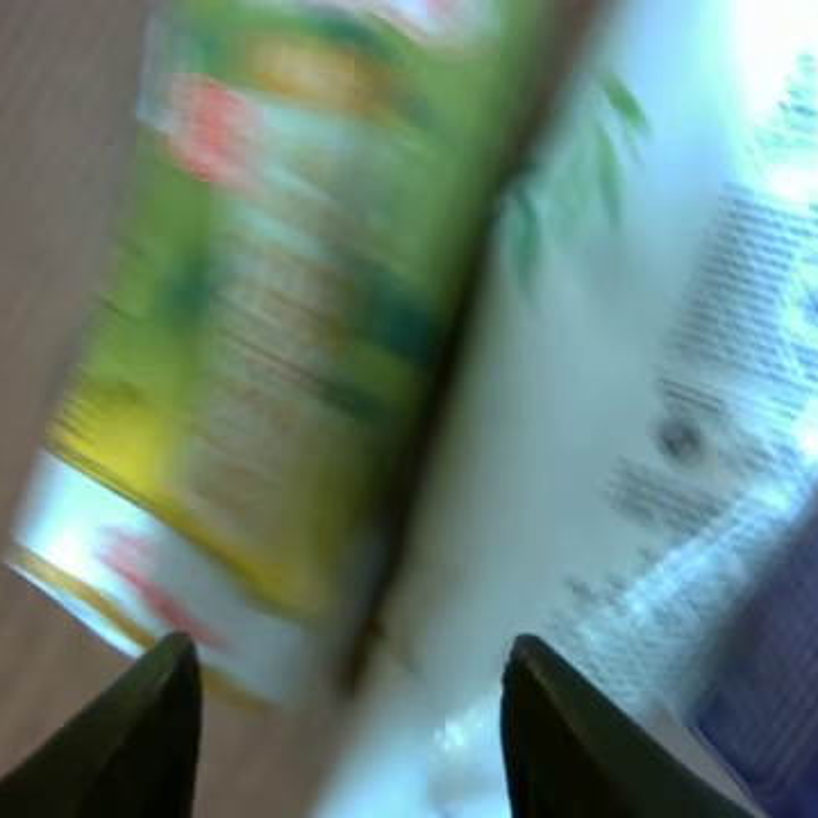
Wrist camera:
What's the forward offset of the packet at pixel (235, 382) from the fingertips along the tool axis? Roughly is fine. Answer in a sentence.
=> I'd say 5 centimeters.
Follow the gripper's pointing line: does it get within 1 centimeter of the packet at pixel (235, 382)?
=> No.
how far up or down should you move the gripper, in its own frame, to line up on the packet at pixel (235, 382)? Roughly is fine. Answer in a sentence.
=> Go 2 centimeters up.
